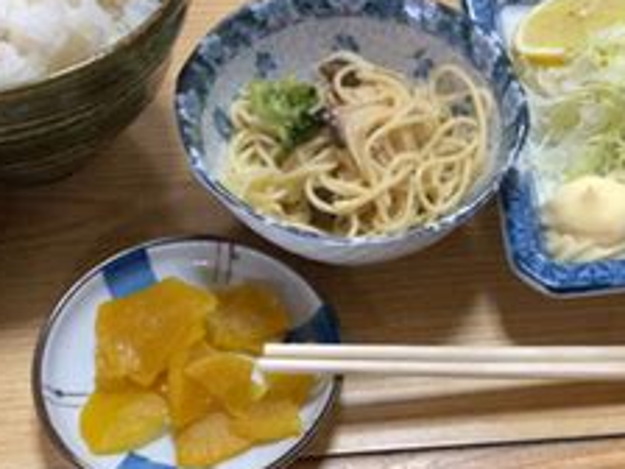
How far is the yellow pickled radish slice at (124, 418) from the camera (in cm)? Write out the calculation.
Edges: (79, 422), (169, 422)
Real span ~ 2.7 cm
Span in pixels = 169 - 79 = 90 px
Focal length ~ 1140 px
Distance = focal length * real span / span in pixels = 1140 * 2.7 / 90 = 34.2 cm
